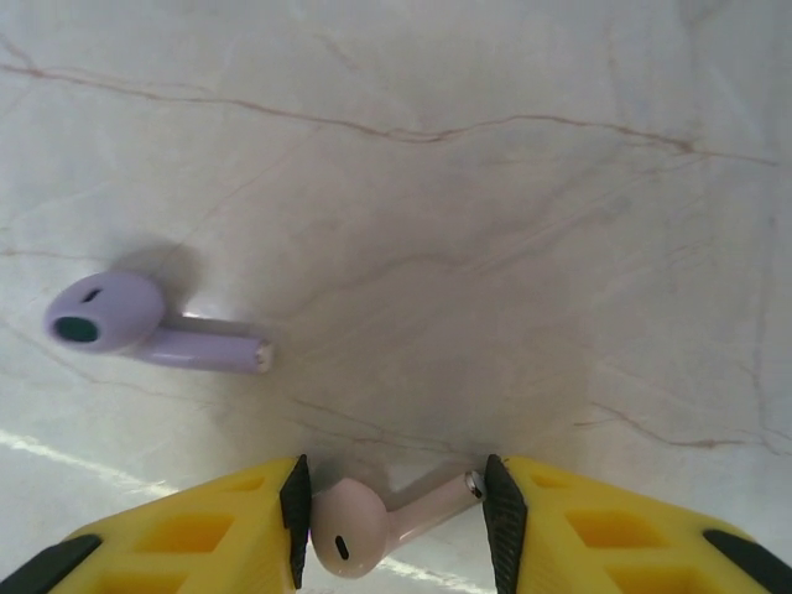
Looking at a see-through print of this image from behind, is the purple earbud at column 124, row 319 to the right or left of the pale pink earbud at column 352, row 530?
right
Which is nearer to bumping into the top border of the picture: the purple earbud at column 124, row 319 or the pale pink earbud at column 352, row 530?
the purple earbud
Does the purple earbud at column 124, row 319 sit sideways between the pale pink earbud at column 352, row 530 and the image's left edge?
yes
